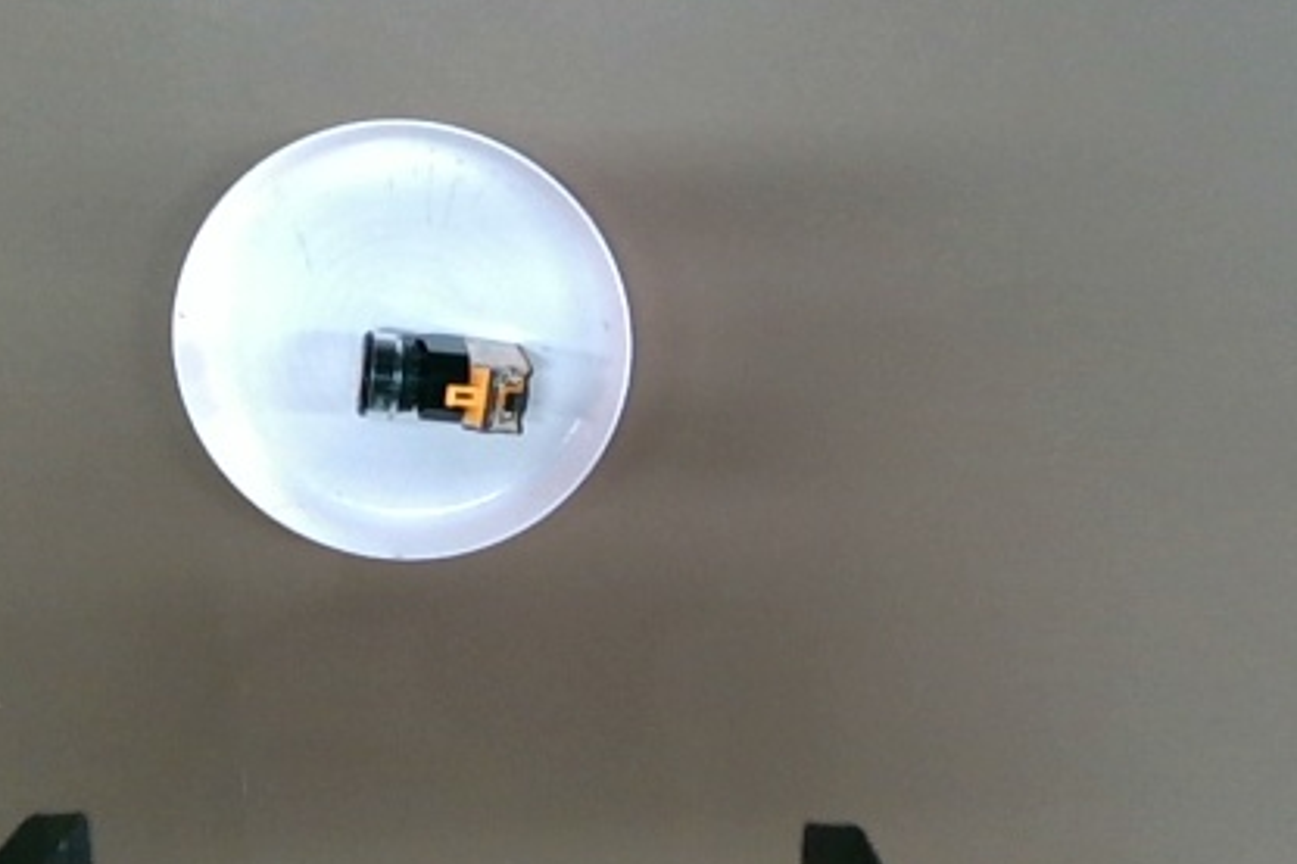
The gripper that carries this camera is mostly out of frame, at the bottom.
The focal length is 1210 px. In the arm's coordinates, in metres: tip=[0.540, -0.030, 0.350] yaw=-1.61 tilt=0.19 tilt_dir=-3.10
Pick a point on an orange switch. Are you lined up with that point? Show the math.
Orange switch: at (447, 382)
Spot straight below the gripper: (487, 302)
Gap right in the picture ≈ -0.016 m
Gap up in the picture ≈ -0.025 m
Picture right, in the arm's axes = (cos(yaw), sin(yaw)) = (cos(-1.61), sin(-1.61)) = (-0.039, -0.999)
Picture up, in the arm's axes = (-sin(yaw), cos(yaw)) = (0.999, -0.039)
Move = gap right * picture right + gap up * picture up = -0.016 * (-0.039, -0.999) + (-0.025) * (0.999, -0.039) = (-0.024, 0.017) m
New position = tip + move = (0.540, -0.030) + (-0.024, 0.017) = (0.516, -0.013) m
Length of the move = sqrt((-0.024)^2 + 0.017^2) = 0.029 m
Lined up (within 0.02 m)? 0.029 >= 0.02, so no
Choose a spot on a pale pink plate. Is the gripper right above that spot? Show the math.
Pale pink plate: at (316, 257)
Spot straight below the gripper: (487, 302)
Gap right in the picture ≈ -0.070 m
Gap up in the picture ≈ 0.019 m
Picture right, in the arm's axes = (cos(yaw), sin(yaw)) = (cos(-1.61), sin(-1.61)) = (-0.039, -0.999)
Picture up, in the arm's axes = (-sin(yaw), cos(yaw)) = (0.999, -0.039)
Move = gap right * picture right + gap up * picture up = -0.070 * (-0.039, -0.999) + 0.019 * (0.999, -0.039) = (0.022, 0.069) m
New position = tip + move = (0.540, -0.030) + (0.022, 0.069) = (0.562, 0.039) m
Length of the move = sqrt(0.022^2 + 0.069^2) = 0.072 m
Lined up (within 0.02 m)? 0.072 >= 0.02, so no
